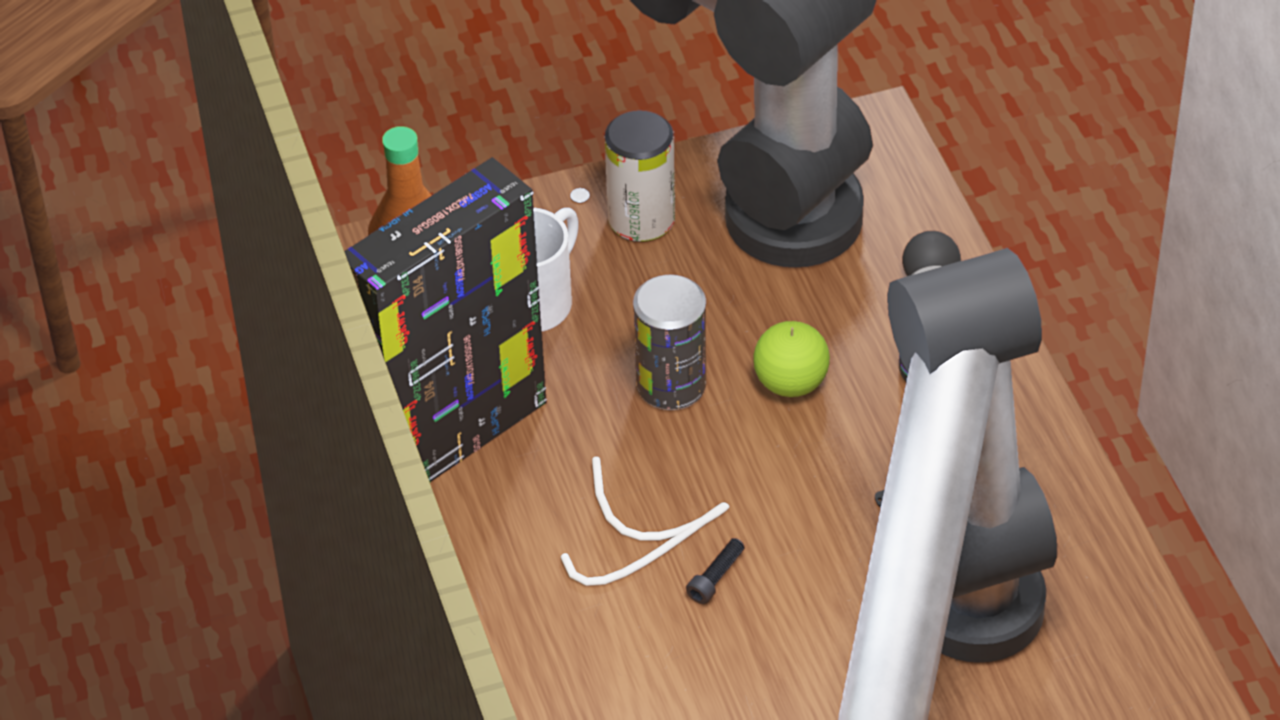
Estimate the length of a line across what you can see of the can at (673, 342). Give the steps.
Actual span ≈ 6.4 cm
Edges: (635, 342), (705, 342)
Apparent span = 705 − 635 = 70 px
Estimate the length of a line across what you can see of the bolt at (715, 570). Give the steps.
Actual span ≈ 7.0 cm
Edges: (692, 599), (741, 541)
Apparent span = √((741 − 692)² + (599 − 541)²) = 76 px
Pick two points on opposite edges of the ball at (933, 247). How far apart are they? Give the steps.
Actual span ≈ 5.1 cm
Edges: (902, 257), (954, 242)
Apparent span = √((954 − 902)² + (257 − 242)²) = 54 px
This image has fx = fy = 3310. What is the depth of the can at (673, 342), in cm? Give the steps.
Depth = focal length × actual span / apparent span = 3310 × 6.4 / 70 = 302.6 cm
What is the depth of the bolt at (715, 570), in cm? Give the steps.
Depth = focal length × actual span / apparent span = 3310 × 7.0 / 76 = 304.9 cm
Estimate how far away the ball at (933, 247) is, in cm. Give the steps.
Depth = focal length × actual span / apparent span = 3310 × 5.1 / 54 = 312.6 cm
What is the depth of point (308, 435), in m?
2.859
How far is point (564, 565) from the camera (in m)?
2.973
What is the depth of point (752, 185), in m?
3.166
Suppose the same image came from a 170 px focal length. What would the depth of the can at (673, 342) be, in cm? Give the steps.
Depth = focal length × actual span / apparent span = 170 × 6.4 / 70 = 15.5 cm
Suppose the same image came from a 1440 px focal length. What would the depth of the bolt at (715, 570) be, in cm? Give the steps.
Depth = focal length × actual span / apparent span = 1440 × 7.0 / 76 = 132.6 cm
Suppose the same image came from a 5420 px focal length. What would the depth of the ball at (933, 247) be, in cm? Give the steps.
Depth = focal length × actual span / apparent span = 5420 × 5.1 / 54 = 511.9 cm
